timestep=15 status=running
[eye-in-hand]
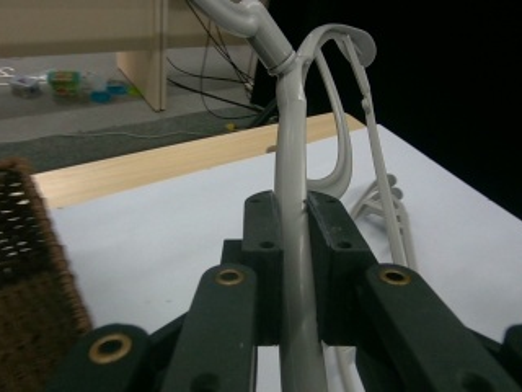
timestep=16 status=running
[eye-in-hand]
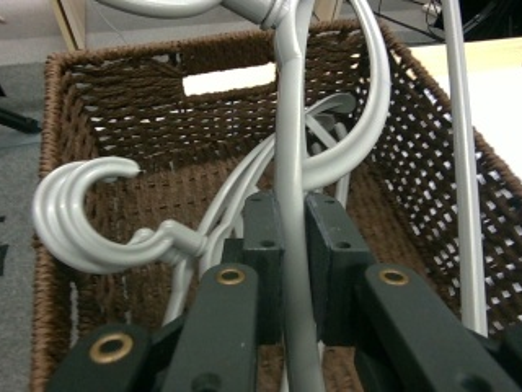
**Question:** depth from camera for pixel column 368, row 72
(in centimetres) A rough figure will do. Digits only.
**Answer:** 32

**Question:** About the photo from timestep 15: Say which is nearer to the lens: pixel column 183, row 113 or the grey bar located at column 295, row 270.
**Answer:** grey bar located at column 295, row 270

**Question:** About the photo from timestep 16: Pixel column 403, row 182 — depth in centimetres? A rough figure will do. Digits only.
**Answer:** 31

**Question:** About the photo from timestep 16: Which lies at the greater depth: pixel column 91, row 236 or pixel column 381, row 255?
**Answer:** pixel column 381, row 255

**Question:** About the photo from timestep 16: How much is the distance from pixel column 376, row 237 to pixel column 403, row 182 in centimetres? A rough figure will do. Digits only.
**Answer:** 5

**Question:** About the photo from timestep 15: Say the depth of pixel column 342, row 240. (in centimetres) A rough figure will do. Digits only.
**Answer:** 8

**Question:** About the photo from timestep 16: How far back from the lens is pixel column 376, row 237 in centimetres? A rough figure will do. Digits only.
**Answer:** 31

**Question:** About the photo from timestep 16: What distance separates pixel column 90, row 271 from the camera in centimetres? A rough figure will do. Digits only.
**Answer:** 17

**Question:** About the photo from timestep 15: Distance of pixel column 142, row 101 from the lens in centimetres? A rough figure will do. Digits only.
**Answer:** 190

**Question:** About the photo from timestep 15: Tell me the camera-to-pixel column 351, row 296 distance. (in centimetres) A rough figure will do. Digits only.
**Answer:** 8

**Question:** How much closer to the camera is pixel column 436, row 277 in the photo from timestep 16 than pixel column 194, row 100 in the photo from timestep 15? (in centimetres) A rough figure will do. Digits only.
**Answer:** 172

